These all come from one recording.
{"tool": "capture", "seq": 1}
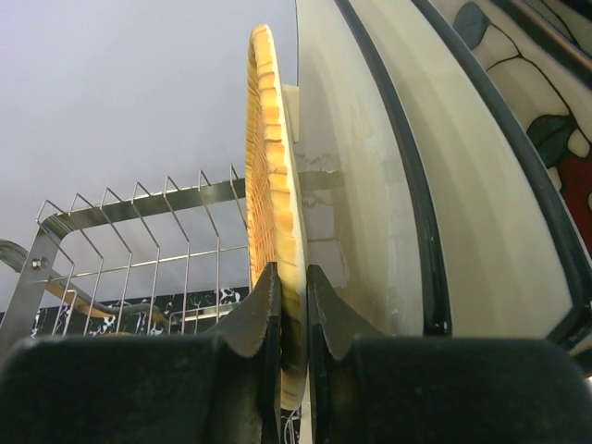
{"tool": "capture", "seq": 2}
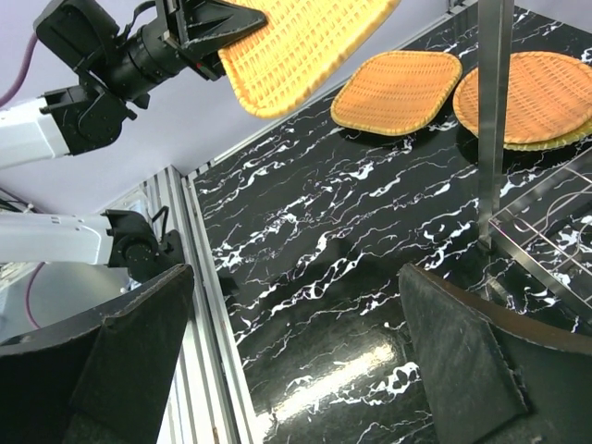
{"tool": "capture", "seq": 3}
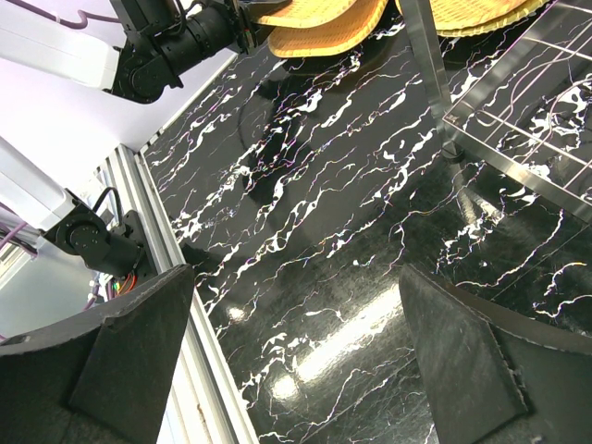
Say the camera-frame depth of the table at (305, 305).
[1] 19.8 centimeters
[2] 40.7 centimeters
2
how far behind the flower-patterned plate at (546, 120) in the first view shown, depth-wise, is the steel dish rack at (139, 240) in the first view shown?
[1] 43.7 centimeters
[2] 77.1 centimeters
1
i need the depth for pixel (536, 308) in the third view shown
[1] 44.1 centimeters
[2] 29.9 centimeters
2
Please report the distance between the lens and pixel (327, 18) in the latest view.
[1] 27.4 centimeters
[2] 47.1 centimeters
2
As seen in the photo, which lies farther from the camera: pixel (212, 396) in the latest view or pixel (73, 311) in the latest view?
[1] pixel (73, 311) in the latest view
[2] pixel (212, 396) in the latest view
1
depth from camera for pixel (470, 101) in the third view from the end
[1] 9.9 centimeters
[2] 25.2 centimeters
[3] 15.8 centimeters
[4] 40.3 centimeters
1
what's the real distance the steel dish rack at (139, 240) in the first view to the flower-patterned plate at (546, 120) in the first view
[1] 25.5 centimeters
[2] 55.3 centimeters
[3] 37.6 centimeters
2
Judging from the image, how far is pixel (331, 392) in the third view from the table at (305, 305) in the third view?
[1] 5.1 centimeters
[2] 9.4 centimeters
2
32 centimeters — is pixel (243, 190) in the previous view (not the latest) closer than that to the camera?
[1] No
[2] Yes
1
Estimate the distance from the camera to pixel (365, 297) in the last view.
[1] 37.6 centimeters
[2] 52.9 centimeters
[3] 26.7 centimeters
1
